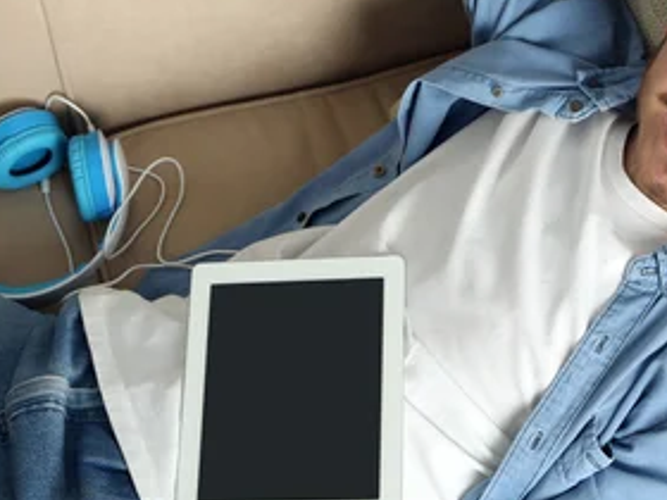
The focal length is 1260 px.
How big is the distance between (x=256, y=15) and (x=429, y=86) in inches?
10.0

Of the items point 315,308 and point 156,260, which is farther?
point 156,260

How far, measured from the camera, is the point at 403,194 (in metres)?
1.35

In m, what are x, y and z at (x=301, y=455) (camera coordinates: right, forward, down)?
(-0.03, 1.13, 0.18)

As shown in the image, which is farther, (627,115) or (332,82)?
(332,82)

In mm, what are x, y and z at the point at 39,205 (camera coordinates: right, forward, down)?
(-359, 1535, -54)

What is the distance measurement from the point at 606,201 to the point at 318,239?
0.30 meters

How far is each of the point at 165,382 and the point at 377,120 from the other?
547 mm

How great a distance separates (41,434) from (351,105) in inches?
25.0

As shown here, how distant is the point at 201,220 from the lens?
5.04 ft

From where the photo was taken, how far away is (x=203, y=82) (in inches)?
62.0

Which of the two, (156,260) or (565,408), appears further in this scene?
(156,260)

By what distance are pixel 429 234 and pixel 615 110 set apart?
24 cm

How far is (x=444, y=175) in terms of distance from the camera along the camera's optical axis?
1.35 metres

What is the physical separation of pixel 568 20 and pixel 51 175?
64 cm

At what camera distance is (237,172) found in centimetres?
156

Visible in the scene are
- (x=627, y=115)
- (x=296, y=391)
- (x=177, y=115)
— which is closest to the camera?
(x=296, y=391)

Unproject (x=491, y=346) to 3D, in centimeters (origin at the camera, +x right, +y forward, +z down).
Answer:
(15, 123, 9)

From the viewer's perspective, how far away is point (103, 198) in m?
1.48

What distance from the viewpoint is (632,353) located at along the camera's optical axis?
49.0 inches

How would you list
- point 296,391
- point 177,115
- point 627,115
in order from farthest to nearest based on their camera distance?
point 177,115 > point 627,115 > point 296,391

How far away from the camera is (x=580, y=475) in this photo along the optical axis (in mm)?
1225

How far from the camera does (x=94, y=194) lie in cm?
147
